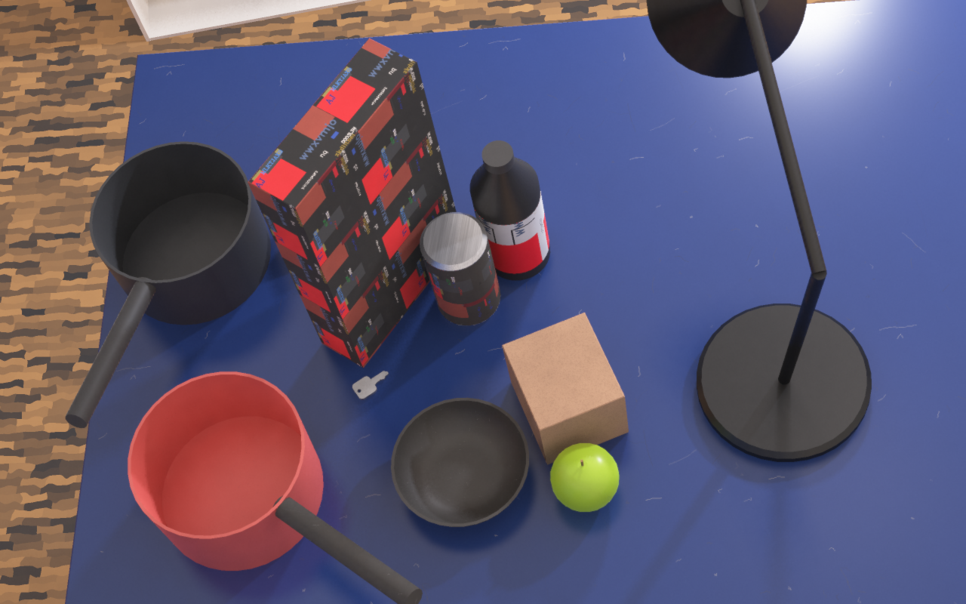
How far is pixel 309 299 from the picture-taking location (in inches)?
61.91

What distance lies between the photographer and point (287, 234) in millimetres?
1453

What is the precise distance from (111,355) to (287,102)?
1.322ft

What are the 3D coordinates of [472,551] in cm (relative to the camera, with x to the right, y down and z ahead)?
(-1.0, 23.7, 154.3)

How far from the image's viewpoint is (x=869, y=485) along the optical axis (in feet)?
5.006

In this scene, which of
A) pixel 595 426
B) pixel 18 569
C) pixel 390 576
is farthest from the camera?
pixel 18 569

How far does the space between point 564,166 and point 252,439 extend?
441 millimetres

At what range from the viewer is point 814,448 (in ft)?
5.026

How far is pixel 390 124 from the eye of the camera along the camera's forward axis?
4.781ft

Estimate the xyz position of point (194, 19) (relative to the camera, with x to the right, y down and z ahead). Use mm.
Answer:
(-488, -478, 2743)

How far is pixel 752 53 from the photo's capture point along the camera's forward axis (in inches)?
54.28

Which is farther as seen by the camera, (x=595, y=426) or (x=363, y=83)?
(x=595, y=426)

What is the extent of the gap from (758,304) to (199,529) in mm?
597

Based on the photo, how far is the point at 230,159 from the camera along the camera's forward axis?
1.681m

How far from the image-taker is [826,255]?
1.648 meters

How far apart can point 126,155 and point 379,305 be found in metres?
0.397

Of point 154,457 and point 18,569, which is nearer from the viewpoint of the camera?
point 154,457

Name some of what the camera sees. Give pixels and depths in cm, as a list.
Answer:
- bowl [459,462]: 158.5 cm
- box [358,200]: 147.3 cm
